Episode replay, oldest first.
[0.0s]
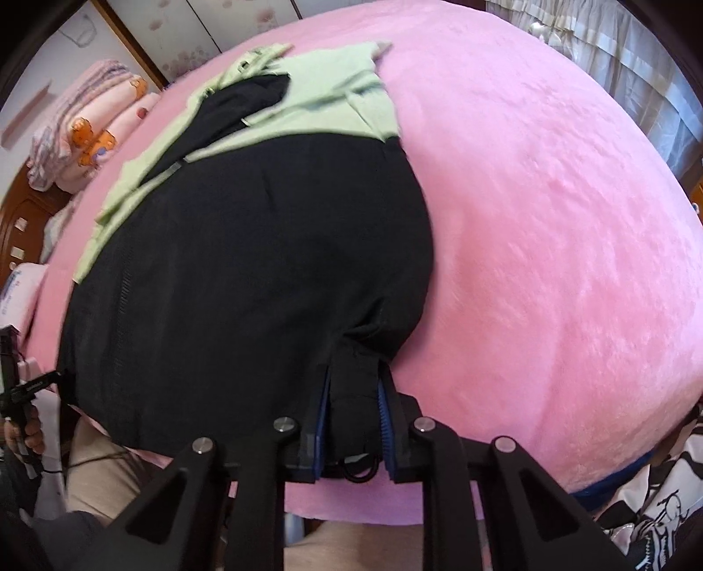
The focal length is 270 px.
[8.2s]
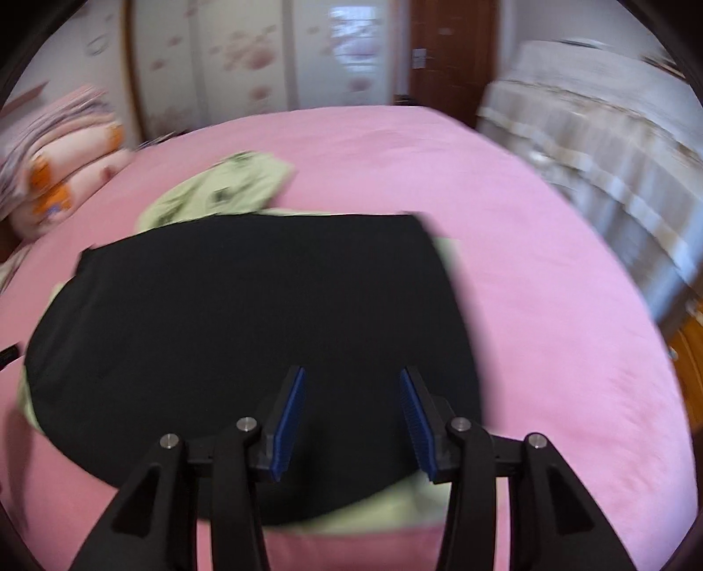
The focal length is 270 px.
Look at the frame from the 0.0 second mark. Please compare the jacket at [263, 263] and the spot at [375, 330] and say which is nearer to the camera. the spot at [375, 330]
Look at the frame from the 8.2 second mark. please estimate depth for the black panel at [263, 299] 22 centimetres
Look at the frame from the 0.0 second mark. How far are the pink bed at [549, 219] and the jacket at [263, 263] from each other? 18 centimetres
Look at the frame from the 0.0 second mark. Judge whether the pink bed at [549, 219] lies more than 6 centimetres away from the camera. yes
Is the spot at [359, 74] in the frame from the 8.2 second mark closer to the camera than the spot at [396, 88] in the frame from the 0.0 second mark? no
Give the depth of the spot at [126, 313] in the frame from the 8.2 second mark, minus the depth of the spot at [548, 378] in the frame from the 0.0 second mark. 10 centimetres
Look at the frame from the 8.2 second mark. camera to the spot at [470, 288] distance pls 23 centimetres
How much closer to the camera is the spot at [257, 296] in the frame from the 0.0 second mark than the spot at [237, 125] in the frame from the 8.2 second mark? 77 centimetres
